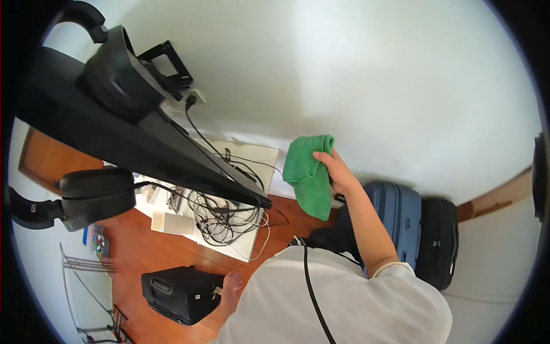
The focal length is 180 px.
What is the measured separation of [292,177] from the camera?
1.534ft

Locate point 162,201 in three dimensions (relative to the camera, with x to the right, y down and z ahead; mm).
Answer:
(-563, 118, 719)

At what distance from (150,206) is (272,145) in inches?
27.66

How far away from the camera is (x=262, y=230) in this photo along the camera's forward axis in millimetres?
654

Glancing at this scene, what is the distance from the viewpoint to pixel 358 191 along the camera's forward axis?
1.223ft

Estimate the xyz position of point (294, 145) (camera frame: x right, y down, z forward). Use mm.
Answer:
(43, -83, 460)

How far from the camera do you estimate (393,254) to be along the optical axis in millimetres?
329

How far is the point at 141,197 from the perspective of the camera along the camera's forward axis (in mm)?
720

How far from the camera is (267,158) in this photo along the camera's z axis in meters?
0.731

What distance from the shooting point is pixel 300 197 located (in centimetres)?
47.3

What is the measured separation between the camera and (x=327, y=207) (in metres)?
0.463

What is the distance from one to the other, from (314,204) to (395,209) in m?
0.426

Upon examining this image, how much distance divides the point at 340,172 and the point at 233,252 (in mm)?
490

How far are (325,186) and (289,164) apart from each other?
115mm

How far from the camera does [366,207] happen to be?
361 millimetres

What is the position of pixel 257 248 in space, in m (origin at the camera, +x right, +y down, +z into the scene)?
(-0.084, 0.283, 0.660)
